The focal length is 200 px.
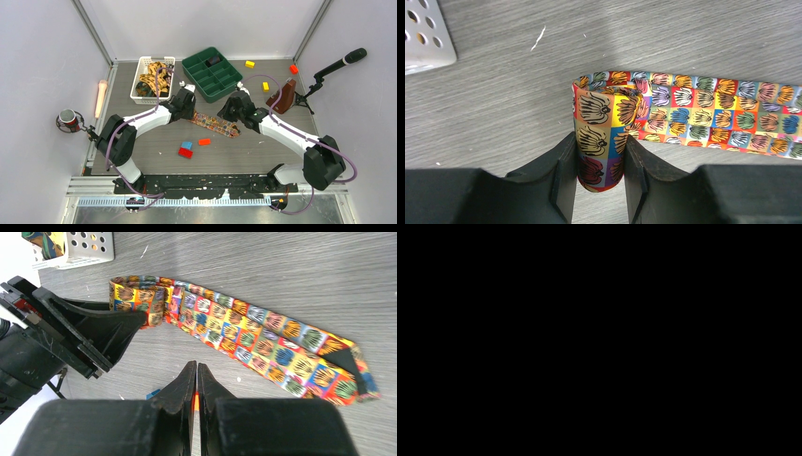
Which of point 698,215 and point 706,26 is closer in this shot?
point 698,215

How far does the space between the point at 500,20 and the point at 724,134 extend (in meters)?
0.236

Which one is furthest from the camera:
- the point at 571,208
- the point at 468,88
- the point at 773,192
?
the point at 468,88

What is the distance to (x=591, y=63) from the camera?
19.0 centimetres

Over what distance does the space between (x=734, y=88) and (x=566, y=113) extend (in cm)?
16.6

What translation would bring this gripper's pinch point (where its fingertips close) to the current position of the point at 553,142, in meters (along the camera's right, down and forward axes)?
(-0.047, 0.012, 0.053)

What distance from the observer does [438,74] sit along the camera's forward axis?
184 millimetres

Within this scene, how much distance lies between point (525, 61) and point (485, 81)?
4.2 cm

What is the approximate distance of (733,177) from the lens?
0.109 feet

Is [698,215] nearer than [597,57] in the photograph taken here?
Yes

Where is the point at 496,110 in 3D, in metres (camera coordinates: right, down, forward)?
(-0.102, -0.002, 0.193)

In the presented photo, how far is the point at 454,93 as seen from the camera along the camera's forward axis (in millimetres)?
188

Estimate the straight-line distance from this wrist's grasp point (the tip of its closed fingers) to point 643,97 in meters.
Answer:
0.065

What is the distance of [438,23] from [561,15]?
0.100m

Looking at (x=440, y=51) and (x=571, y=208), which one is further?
(x=440, y=51)

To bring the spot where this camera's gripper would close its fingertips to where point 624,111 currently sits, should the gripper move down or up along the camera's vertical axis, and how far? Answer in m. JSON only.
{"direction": "up", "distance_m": 0.019}

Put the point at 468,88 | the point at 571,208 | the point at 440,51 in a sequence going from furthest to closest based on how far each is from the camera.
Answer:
1. the point at 468,88
2. the point at 440,51
3. the point at 571,208

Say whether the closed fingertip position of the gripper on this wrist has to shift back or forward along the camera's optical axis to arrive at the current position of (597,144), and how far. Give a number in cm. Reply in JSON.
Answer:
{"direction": "back", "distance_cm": 3.5}

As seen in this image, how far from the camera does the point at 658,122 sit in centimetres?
19.5

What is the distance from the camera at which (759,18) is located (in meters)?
0.190

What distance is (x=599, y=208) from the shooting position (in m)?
0.219

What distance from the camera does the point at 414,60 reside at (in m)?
0.136

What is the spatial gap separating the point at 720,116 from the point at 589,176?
147 millimetres

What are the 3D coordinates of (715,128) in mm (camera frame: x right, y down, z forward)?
(110, 16, 197)

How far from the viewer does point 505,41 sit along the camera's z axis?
182 millimetres

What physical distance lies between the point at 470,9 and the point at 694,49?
207 mm

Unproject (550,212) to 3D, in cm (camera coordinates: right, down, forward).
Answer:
(-1.8, 3.5, 7.0)
